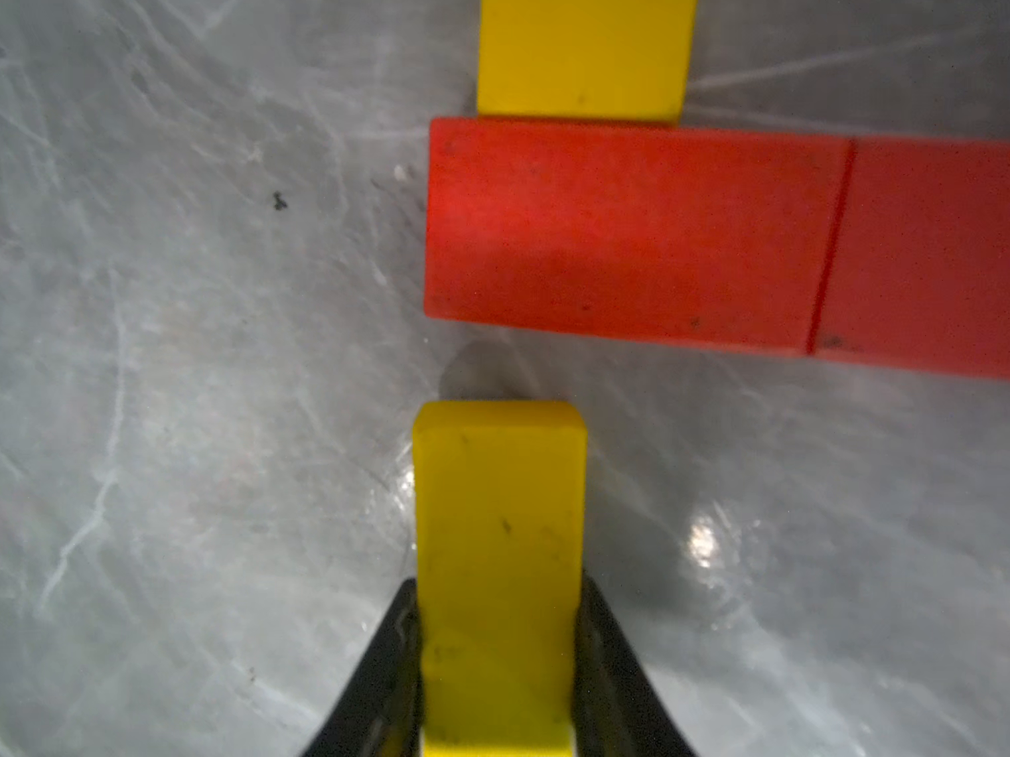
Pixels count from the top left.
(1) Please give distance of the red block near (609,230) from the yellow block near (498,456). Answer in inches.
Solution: 1.5 in
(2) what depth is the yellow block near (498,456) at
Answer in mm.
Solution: 78 mm
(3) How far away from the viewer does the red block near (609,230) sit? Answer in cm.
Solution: 6.7 cm
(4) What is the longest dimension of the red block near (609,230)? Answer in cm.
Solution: 5.8 cm
